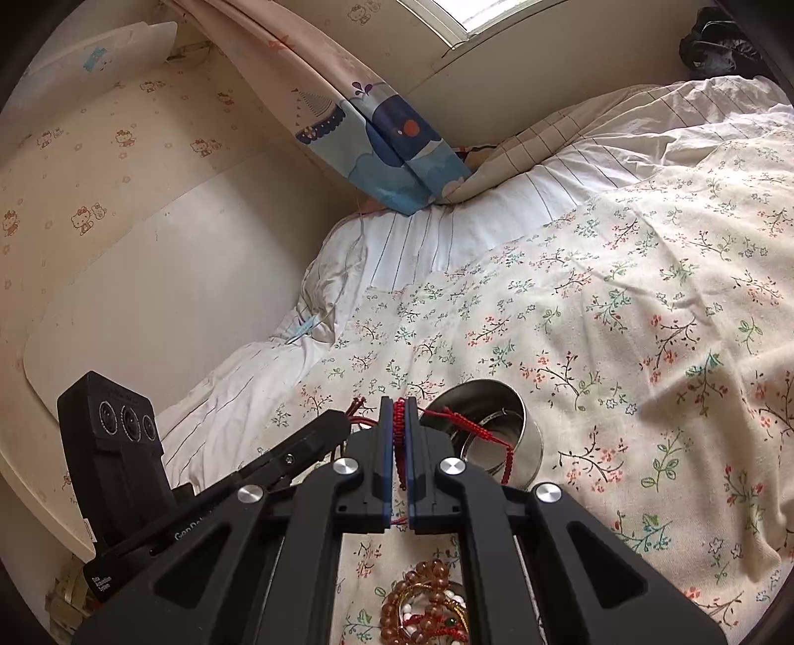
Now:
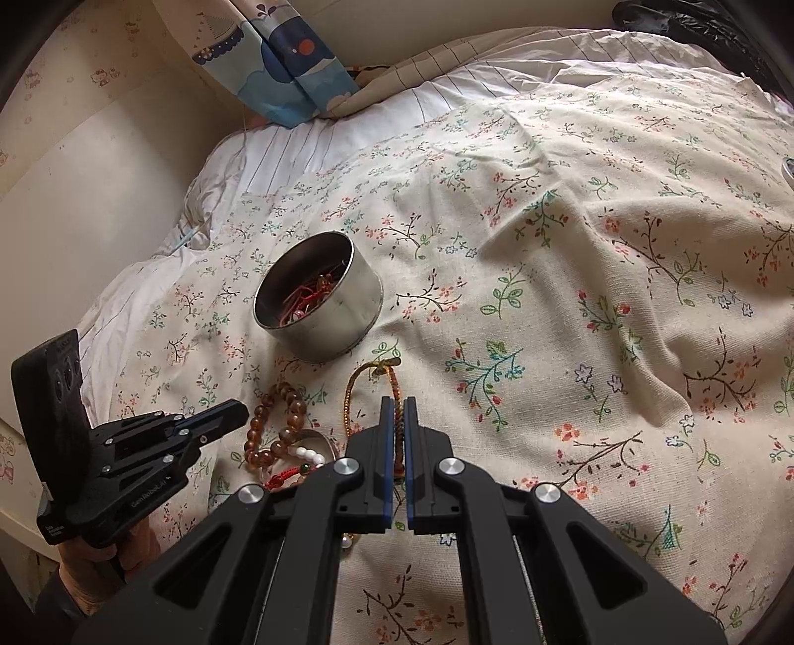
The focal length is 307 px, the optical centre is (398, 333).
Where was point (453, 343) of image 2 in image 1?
[614, 515]
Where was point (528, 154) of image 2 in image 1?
[679, 286]
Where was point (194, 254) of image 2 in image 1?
[318, 346]
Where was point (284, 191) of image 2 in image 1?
[411, 289]
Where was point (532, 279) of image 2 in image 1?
[688, 449]
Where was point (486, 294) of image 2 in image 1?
[646, 464]
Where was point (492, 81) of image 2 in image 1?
[605, 163]
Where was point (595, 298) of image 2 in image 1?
[737, 472]
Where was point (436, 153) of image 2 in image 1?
[582, 273]
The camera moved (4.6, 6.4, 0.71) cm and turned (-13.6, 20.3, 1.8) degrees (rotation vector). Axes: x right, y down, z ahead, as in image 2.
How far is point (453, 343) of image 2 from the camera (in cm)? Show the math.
Match in image 1: (614, 515)
Lens distortion: too large to triangulate
Estimated depth ≈ 17.9 cm
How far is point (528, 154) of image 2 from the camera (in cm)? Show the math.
Match in image 1: (679, 286)
Lens distortion: too large to triangulate
Estimated depth ≈ 21.6 cm
